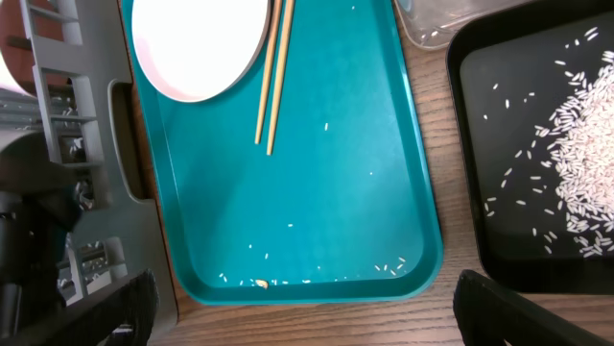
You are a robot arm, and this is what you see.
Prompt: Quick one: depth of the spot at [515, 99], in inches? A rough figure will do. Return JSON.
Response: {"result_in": 9}

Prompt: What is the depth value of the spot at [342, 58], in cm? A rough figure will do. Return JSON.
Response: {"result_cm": 28}

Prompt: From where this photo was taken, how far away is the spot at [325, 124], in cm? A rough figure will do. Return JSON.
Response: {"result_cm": 29}

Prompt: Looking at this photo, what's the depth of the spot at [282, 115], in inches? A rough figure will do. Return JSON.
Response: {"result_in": 12}

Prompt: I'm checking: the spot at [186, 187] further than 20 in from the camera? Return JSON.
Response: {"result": false}

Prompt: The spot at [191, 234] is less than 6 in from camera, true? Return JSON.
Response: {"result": false}

